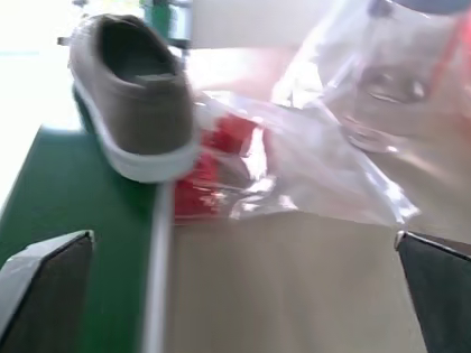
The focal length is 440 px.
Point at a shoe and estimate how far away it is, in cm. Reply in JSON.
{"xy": [134, 90], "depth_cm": 21.6}
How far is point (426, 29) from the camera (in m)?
0.289
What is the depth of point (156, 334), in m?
0.181
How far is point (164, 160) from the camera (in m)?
0.237
